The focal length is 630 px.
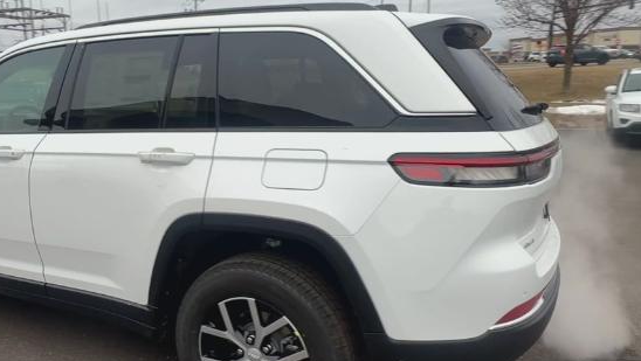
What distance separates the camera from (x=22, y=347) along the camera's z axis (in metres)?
3.50

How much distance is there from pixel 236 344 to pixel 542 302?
1289 millimetres

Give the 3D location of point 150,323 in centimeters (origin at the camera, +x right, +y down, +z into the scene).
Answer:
(-83, 69, 295)

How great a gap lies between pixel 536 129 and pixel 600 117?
1640cm

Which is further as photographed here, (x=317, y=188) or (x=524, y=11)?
(x=524, y=11)

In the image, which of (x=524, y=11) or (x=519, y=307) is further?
(x=524, y=11)

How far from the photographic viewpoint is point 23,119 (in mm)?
3294

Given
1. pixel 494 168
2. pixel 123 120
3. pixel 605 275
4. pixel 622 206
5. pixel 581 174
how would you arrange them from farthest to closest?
1. pixel 581 174
2. pixel 622 206
3. pixel 605 275
4. pixel 123 120
5. pixel 494 168

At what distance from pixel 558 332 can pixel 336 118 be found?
217 centimetres

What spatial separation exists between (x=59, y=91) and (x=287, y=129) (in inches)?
55.7

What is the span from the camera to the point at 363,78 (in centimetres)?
254

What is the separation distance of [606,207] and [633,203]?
37cm

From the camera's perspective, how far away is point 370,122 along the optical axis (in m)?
2.49

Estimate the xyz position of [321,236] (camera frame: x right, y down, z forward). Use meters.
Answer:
(-0.01, 0.22, 2.45)

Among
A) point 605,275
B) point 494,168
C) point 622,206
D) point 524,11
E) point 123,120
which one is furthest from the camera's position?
point 524,11

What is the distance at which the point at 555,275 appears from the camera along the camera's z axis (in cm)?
299

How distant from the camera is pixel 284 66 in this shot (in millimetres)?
2697

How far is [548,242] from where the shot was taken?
119 inches

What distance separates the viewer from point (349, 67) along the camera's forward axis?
2.57 m

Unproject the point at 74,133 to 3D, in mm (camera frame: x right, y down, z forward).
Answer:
(-1254, -239, 3057)

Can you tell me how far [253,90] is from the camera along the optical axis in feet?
8.95

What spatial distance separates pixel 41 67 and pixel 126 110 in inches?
29.4

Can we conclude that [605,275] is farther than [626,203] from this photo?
No
